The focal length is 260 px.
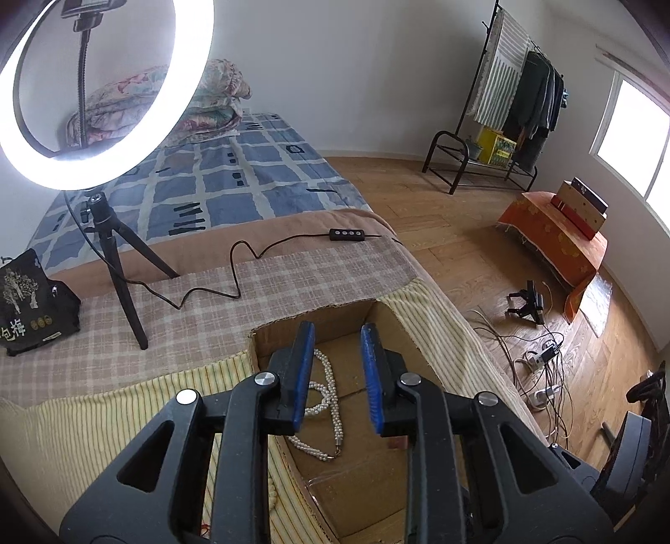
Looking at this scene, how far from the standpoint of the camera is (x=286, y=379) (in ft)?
0.250

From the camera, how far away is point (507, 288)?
3.289 ft

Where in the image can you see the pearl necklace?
(329, 389)

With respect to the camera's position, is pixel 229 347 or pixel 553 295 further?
pixel 553 295

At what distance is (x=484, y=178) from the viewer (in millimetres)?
2040

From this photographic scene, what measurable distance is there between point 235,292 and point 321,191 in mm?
382

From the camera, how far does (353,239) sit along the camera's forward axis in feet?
1.604

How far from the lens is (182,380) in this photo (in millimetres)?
246

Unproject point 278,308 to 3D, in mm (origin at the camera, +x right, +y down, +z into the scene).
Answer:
(-79, 51, 355)

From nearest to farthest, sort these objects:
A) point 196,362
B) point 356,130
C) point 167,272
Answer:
point 196,362
point 167,272
point 356,130

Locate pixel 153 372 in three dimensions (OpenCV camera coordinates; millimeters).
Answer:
(-224, 126, 243)

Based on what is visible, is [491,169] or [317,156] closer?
[317,156]

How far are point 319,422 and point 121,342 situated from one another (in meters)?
0.286

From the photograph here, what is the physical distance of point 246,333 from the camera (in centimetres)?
31.8

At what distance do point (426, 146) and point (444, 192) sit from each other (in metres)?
0.577

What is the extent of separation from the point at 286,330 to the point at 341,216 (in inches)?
12.93

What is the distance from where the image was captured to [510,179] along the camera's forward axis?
93.09 inches

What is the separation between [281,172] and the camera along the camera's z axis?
27.09 inches
